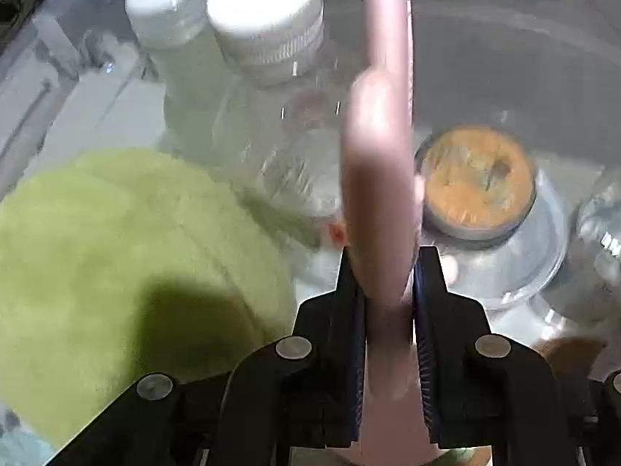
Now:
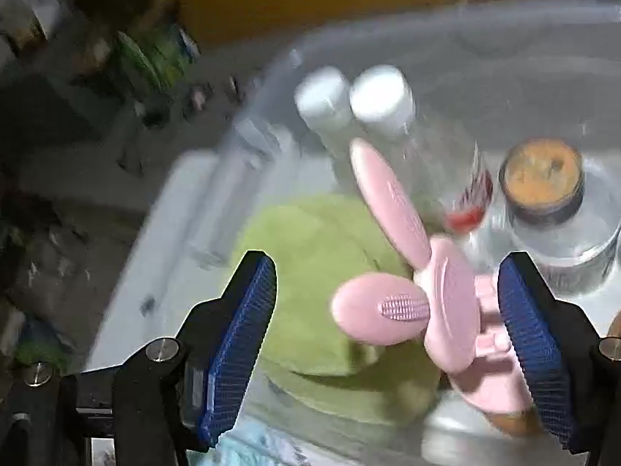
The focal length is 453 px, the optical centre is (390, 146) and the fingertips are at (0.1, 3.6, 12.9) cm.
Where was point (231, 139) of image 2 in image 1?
[27, 39]
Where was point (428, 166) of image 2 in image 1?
[310, 131]
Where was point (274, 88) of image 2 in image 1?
out of view
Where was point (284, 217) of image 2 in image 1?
[74, 185]
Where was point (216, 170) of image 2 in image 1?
out of view
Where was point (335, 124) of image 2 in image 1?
[175, 36]
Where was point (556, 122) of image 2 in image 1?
[476, 97]
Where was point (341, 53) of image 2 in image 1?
out of view
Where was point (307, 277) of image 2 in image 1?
[102, 290]
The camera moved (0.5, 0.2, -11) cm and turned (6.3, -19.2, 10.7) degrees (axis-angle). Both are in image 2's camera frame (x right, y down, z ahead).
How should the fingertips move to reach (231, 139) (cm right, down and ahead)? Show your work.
Same point in image 1: (27, 39)
Lens distortion: too large to triangulate
Depth ≈ 29.4 cm
Right of the camera ≈ -10.7 cm
Down from the camera ≈ -0.5 cm
From the fingertips = (right, down, depth) - fingertips = (-10.7, -0.5, 29.4) - (0.1, 3.6, 12.9) = (-10.8, -4.1, 16.5) cm
Is that point where the fingertips would close? no
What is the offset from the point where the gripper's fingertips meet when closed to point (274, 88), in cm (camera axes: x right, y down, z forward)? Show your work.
Same point in image 1: out of view, so can't triangulate
Depth ≈ 31.6 cm
Right of the camera ≈ -8.3 cm
Down from the camera ≈ -4.2 cm
From the fingertips = (right, down, depth) - fingertips = (-8.3, -4.2, 31.6) - (0.1, 3.6, 12.9) = (-8.4, -7.8, 18.7) cm
Is that point where the fingertips would close? no
